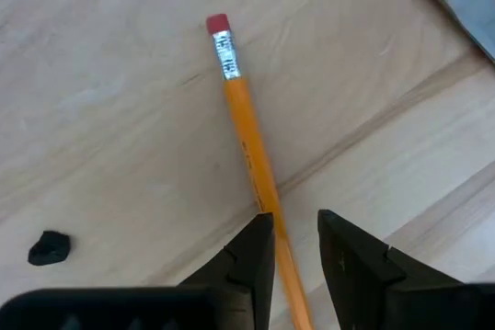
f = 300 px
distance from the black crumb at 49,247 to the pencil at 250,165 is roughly eight centimetres
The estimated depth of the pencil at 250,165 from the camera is eleven centimetres.
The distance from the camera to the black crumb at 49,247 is eleven centimetres.
